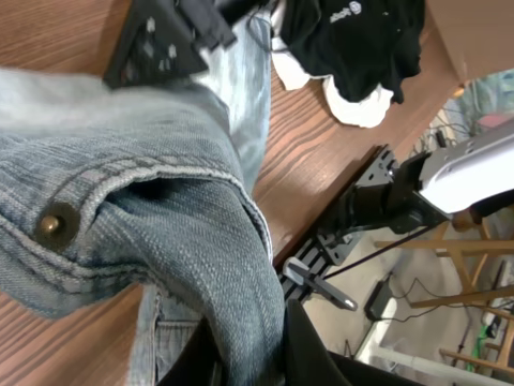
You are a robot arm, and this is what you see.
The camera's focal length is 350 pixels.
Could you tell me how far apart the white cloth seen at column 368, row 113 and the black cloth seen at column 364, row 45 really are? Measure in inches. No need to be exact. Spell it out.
Five inches.
